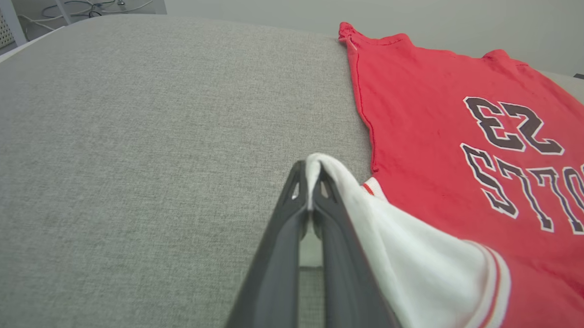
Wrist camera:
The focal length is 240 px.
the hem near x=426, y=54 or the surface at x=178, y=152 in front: The surface at x=178, y=152.
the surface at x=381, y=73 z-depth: 0.272 metres.
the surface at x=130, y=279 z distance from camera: 0.130 metres.
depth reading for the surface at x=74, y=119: 0.188 metres.
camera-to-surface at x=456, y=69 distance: 0.306 metres.
